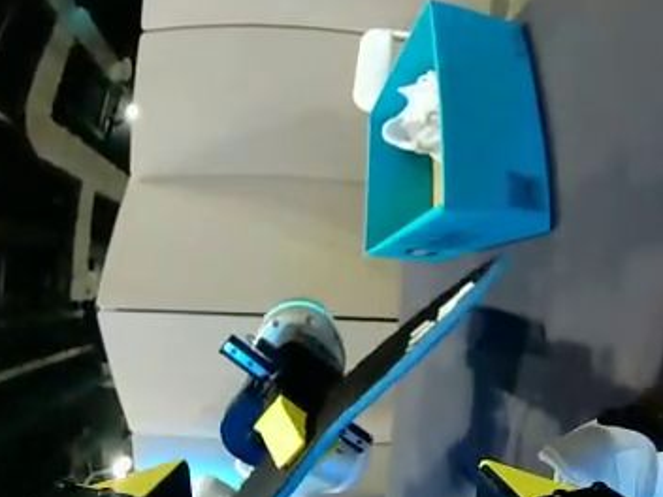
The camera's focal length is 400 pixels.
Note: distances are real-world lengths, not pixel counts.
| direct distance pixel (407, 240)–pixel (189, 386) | 1.589 metres |
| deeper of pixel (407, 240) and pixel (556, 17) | pixel (407, 240) |
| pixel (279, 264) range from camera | 1.767 metres |
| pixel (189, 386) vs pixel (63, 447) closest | pixel (189, 386) |
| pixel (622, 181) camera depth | 0.295 metres |
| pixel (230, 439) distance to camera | 0.293 metres |
